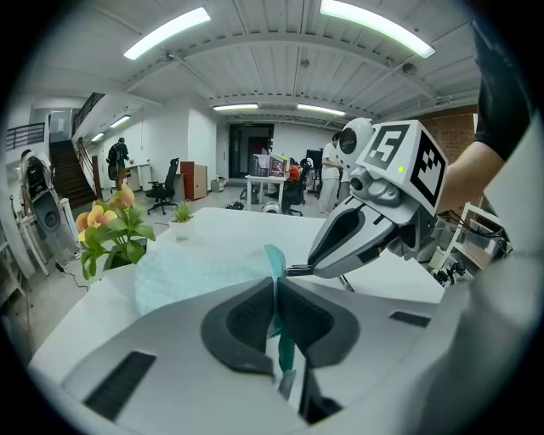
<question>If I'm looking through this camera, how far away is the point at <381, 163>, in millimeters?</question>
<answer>The depth is 107 millimeters.</answer>
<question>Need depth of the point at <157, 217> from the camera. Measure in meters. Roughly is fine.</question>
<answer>Roughly 1.94 meters from the viewpoint.</answer>
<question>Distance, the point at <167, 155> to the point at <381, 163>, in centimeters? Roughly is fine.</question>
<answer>roughly 406 centimeters</answer>
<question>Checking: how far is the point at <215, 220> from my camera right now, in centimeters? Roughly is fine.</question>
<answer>Roughly 39 centimeters from the viewpoint.</answer>
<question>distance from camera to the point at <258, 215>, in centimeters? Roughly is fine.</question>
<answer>46 centimeters or so.</answer>
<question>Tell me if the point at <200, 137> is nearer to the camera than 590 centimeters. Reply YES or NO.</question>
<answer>YES</answer>
